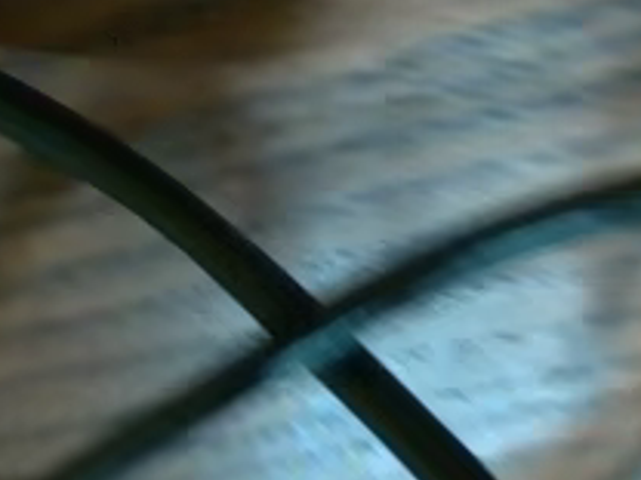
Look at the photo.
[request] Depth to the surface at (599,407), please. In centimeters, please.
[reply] Its depth is about 12.3 centimeters.
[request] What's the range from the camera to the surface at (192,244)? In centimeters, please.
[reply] It's 10.5 centimeters away.
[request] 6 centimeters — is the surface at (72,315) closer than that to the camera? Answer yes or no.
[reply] No.
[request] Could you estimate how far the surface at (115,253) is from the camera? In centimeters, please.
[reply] About 11.0 centimeters.
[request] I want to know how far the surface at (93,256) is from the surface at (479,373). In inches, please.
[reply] They're about 1.8 inches apart.
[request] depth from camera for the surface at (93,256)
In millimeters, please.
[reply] I'd estimate 110 millimeters.
